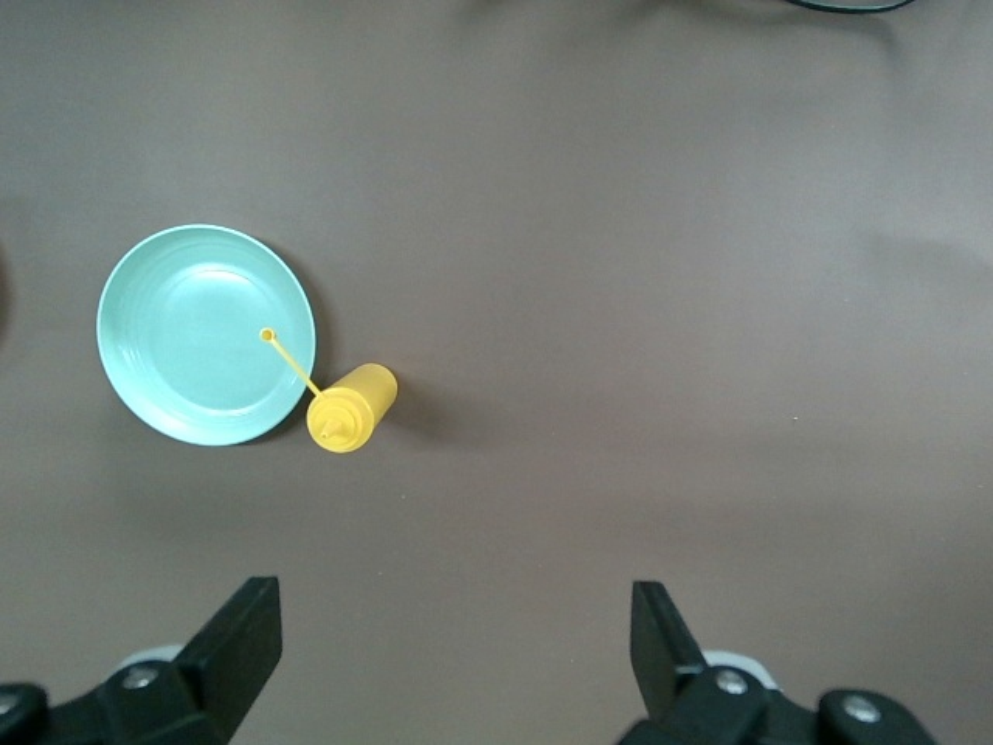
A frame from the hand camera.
Query: Point to the mint-green plate, then give the depth in centimetres. (Use None if it's out of view.)
Result: (205, 334), 55.6 cm
Query: Locate the yellow squeeze bottle and estimate the distance from the camera (centimetres). (Use None if it's out of view.)
Result: (354, 410), 41.4 cm
